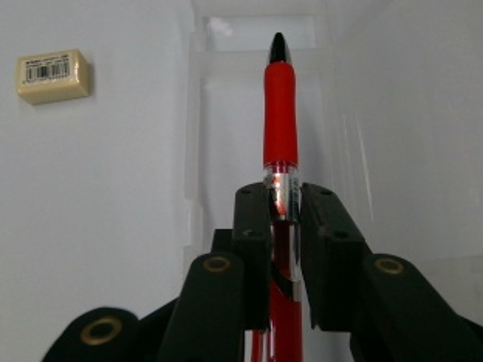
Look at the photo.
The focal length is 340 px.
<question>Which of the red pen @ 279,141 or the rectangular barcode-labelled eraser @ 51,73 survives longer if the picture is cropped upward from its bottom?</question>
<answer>the rectangular barcode-labelled eraser</answer>
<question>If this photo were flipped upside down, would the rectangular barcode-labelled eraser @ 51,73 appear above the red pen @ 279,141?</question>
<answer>no</answer>
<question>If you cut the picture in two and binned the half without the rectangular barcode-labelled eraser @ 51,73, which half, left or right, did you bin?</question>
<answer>right</answer>
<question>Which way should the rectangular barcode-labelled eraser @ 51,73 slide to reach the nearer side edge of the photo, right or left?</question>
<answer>left</answer>
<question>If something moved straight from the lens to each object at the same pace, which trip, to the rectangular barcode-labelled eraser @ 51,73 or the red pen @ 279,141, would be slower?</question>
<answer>the rectangular barcode-labelled eraser</answer>
